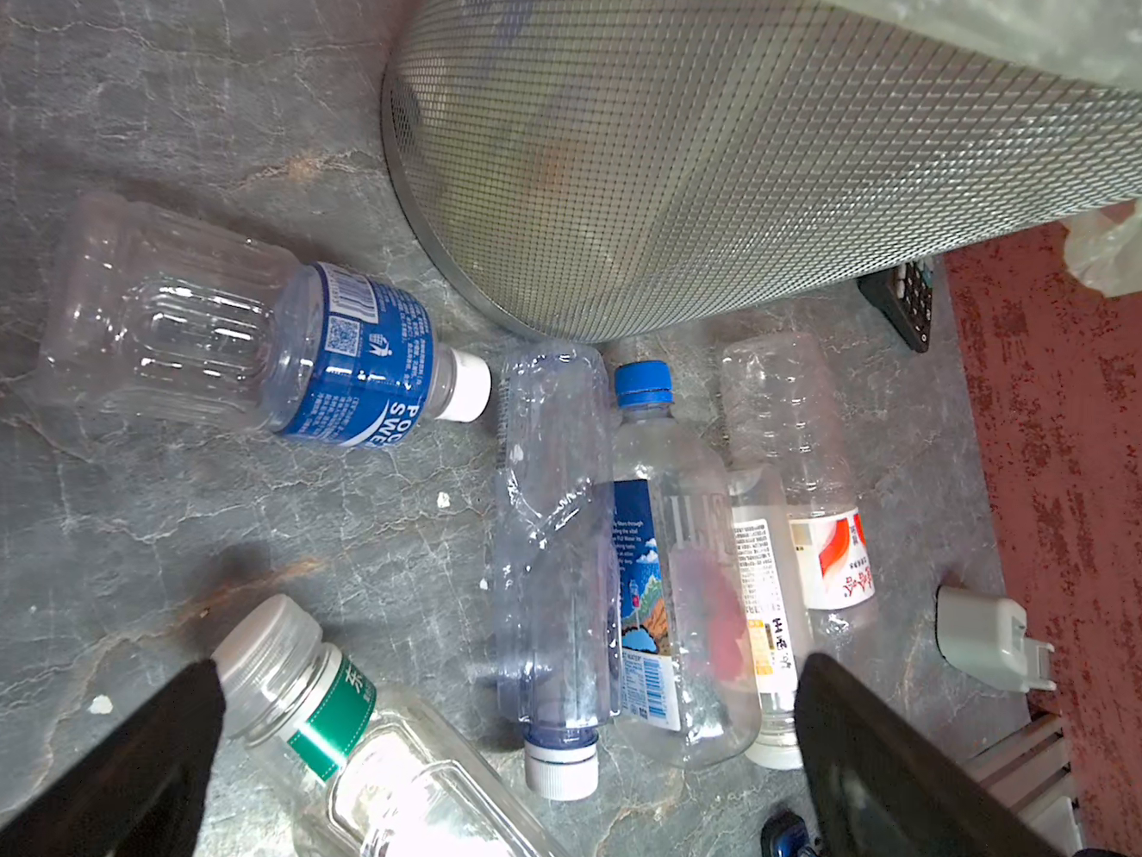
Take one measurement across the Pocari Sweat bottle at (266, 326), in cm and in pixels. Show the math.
Actual size ≈ 15.6 cm
Edges: (52, 292), (483, 361)
Apparent size = √((483 - 52)² + (361 - 292)²) = 436 px
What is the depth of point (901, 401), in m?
0.55
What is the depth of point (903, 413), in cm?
54.9
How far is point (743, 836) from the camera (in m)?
0.34
